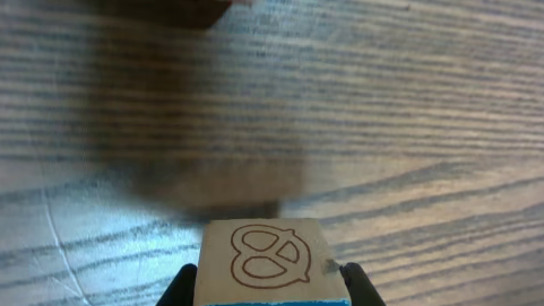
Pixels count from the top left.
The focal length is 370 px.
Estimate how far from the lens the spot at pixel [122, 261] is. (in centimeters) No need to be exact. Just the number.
11

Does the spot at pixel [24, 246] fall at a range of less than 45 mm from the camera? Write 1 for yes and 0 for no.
0

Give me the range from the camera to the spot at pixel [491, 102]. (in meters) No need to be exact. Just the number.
0.12

